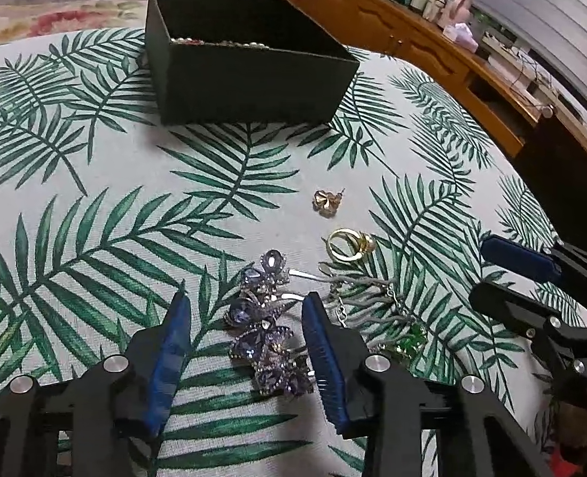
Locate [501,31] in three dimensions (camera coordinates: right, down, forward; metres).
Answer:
(1.156, -1.044, 1.224)

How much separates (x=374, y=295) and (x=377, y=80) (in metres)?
0.273

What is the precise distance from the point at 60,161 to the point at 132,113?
0.059 metres

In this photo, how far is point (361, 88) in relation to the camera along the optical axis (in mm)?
306

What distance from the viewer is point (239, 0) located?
229mm

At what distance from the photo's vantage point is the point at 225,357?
12.2 centimetres

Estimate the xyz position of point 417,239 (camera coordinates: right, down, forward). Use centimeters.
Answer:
(8.1, 0.1, 20.3)

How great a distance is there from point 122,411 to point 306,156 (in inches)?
7.14

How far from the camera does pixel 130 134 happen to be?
0.547ft

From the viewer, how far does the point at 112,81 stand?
188mm

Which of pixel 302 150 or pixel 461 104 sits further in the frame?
pixel 461 104

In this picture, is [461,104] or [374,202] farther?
[461,104]

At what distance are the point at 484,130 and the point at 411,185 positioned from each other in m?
1.184

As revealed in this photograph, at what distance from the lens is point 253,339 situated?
12.0 centimetres

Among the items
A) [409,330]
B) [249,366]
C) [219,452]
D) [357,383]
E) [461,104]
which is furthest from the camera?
[461,104]

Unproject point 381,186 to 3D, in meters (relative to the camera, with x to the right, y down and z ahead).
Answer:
(0.061, -0.035, 0.219)

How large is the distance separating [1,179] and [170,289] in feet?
0.371

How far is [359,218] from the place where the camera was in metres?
0.193

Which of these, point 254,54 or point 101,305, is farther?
point 254,54

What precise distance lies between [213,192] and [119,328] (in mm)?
84

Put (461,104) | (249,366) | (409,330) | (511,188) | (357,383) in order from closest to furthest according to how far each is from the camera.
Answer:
(357,383) → (249,366) → (409,330) → (511,188) → (461,104)

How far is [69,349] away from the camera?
9.8cm

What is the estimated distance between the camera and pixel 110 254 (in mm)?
126
